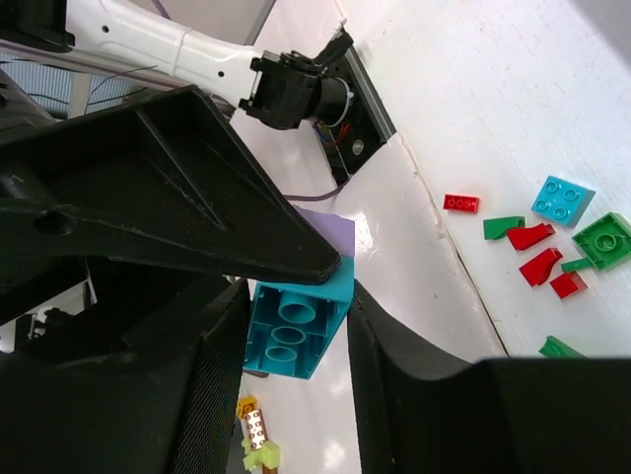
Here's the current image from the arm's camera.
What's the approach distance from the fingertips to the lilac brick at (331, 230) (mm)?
14 mm
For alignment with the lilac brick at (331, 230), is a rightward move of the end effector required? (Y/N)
Y
